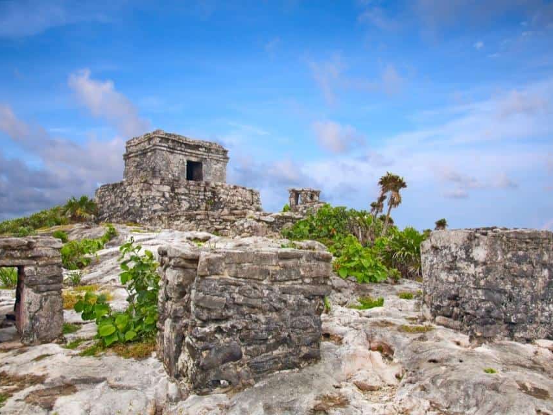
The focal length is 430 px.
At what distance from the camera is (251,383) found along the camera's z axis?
492cm

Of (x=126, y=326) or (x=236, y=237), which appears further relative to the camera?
(x=236, y=237)

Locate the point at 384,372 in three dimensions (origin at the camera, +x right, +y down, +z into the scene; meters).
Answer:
(1.32, 2.02, 5.25)

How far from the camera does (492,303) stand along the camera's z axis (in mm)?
6161

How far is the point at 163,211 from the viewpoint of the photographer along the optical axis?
16234 millimetres

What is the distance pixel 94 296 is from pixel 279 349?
4.40 meters

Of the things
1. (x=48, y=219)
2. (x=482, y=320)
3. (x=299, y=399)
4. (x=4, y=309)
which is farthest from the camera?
(x=48, y=219)

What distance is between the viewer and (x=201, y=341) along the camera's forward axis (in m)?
4.79

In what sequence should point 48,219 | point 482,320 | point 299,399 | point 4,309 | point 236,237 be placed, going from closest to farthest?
point 299,399 < point 482,320 < point 4,309 < point 236,237 < point 48,219

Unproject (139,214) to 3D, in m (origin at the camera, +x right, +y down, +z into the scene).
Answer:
(-5.02, 0.25, 16.02)

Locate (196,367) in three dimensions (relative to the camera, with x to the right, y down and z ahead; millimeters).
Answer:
(-882, 1765, 4776)

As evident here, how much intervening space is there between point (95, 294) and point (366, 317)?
16.8ft

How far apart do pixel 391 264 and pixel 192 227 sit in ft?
23.3

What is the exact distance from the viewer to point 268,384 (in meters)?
4.91

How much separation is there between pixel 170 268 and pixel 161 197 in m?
11.5

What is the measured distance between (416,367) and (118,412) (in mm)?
3388

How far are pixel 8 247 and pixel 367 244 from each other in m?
10.5

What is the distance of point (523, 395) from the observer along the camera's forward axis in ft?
14.0

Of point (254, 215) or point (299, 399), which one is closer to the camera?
point (299, 399)

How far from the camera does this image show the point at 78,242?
12373 mm

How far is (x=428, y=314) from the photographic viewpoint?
22.3 ft

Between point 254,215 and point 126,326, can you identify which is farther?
point 254,215

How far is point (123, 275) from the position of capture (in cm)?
632
